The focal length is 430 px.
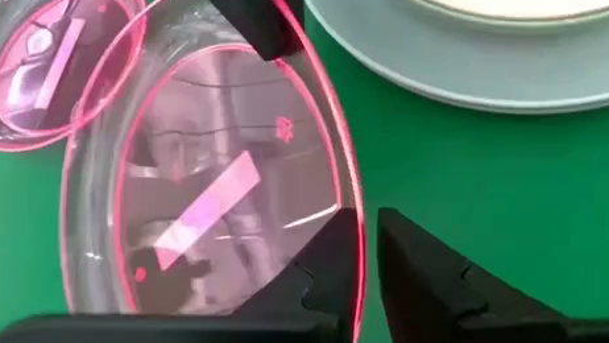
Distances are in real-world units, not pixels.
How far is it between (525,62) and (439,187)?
2.93 inches

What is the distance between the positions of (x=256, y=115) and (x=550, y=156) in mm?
143

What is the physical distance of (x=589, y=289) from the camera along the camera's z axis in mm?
174

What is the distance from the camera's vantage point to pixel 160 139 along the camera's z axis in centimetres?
16.3

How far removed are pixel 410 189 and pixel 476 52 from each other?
77 mm

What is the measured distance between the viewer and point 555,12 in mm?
205

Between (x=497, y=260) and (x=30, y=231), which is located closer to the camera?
(x=497, y=260)

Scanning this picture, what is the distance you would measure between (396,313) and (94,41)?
30.8cm

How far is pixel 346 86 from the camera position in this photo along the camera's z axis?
244 mm

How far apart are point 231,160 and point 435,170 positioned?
10.9cm

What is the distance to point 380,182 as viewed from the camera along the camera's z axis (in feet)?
0.71

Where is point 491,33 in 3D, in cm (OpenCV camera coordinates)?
(9.3, -6.9, 20.5)

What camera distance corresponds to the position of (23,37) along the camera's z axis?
33.2cm

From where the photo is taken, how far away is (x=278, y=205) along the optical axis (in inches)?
5.53

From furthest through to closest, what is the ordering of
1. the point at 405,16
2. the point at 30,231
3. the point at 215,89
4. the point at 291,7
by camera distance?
the point at 30,231, the point at 405,16, the point at 215,89, the point at 291,7

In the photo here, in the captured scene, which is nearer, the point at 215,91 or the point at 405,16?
the point at 215,91

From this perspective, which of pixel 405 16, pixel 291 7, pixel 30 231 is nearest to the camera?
pixel 291 7

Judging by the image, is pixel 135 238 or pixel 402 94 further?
pixel 402 94

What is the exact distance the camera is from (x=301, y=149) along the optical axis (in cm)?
13.7

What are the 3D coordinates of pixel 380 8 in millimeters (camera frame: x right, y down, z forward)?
(42, -90, 230)

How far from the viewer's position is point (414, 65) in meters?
0.21

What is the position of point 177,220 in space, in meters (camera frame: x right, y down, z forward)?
(-0.045, 0.018, 0.155)

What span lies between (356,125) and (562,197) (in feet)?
0.35
